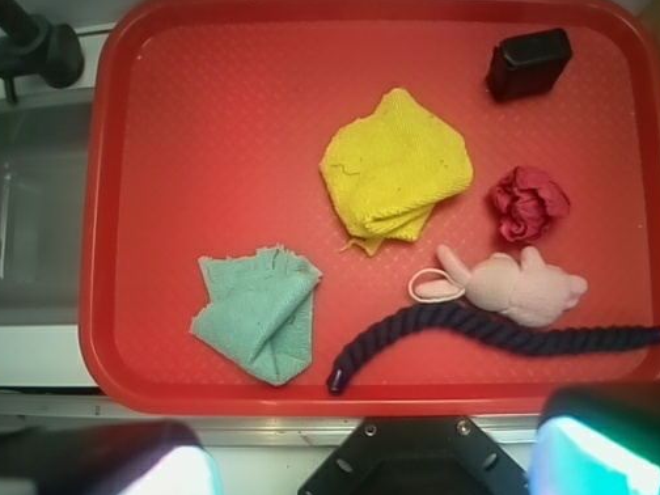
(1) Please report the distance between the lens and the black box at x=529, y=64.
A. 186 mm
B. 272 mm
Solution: B
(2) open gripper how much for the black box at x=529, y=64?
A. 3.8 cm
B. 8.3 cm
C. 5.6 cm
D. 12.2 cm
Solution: C
